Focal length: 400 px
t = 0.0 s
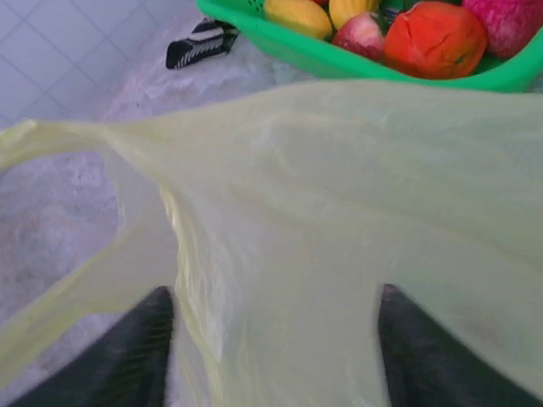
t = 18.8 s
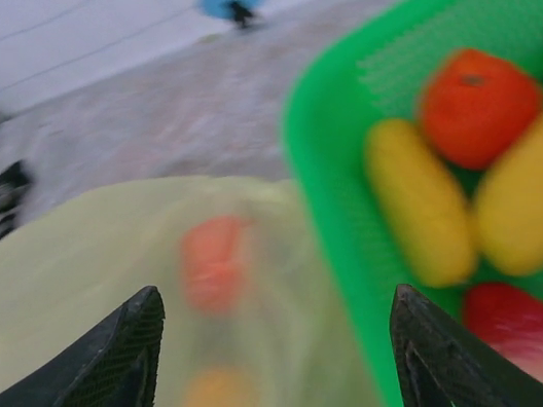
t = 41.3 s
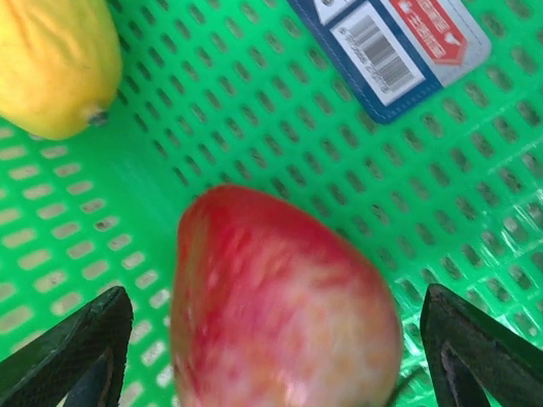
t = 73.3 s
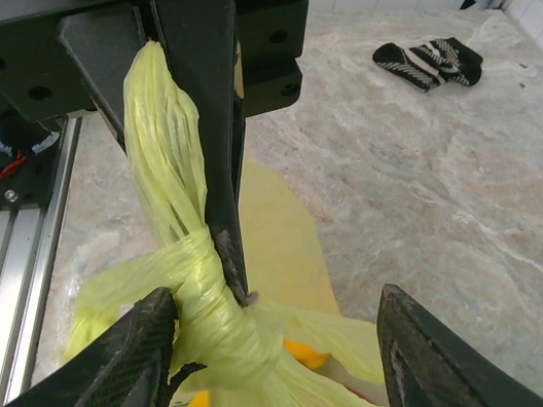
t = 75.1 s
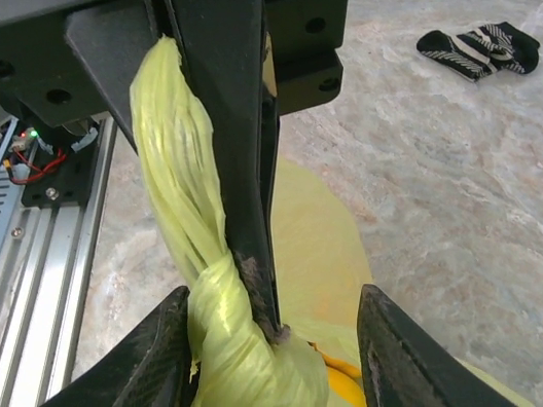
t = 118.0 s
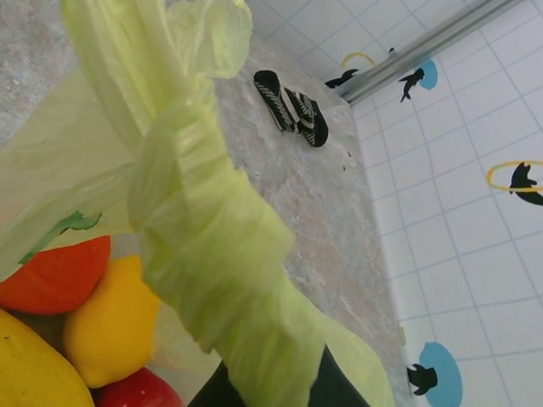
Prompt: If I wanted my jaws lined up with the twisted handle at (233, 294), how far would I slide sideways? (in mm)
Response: left 8

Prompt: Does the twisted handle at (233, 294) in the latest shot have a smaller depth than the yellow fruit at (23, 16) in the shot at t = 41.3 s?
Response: Yes

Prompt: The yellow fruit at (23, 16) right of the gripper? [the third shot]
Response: No

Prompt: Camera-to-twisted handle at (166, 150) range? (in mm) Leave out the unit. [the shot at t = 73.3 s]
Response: 89

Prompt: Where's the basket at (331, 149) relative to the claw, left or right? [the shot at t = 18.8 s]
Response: right

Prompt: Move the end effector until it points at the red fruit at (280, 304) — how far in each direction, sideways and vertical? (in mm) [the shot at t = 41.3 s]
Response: right 1; up 2

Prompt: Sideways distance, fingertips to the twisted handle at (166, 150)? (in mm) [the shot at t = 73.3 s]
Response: left 25

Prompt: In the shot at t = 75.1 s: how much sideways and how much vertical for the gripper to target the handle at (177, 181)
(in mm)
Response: left 19; up 36

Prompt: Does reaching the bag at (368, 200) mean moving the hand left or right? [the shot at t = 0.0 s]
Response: right

